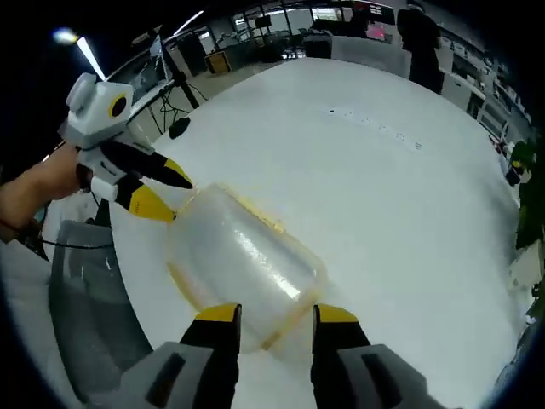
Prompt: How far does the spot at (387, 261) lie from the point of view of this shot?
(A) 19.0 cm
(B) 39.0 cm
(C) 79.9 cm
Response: A

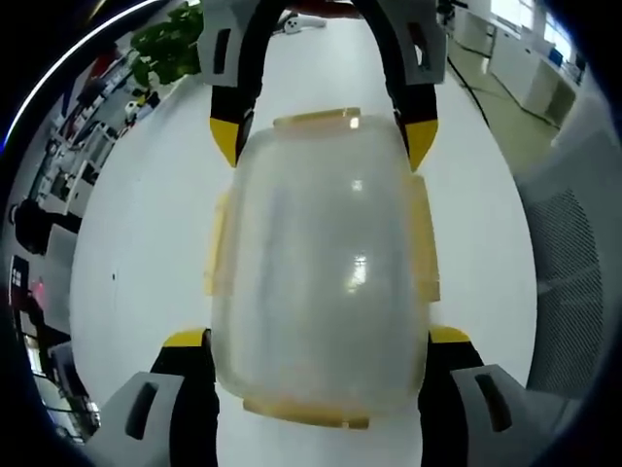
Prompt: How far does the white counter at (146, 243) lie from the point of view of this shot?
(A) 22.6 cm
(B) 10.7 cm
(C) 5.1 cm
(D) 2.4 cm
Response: A

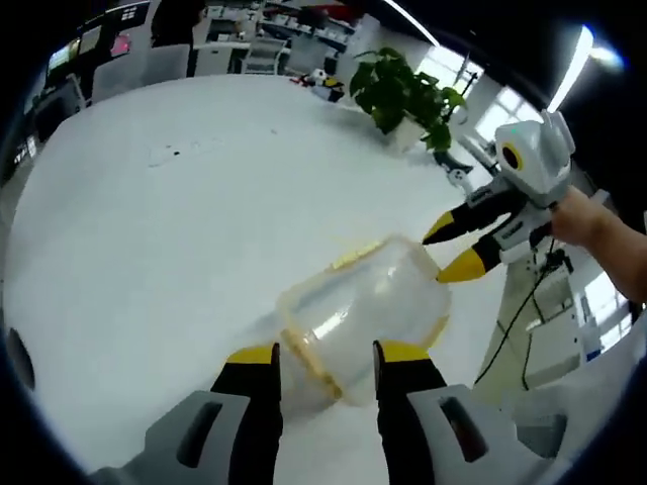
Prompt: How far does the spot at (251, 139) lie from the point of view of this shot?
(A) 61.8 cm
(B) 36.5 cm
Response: B

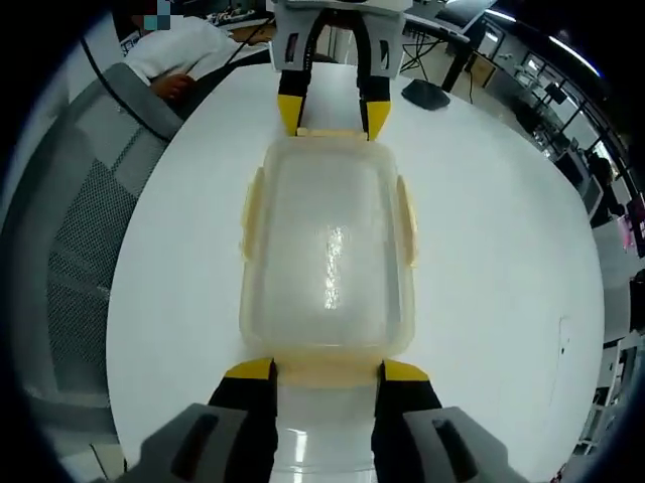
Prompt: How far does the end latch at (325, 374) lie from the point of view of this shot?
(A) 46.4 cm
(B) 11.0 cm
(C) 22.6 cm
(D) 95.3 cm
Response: B

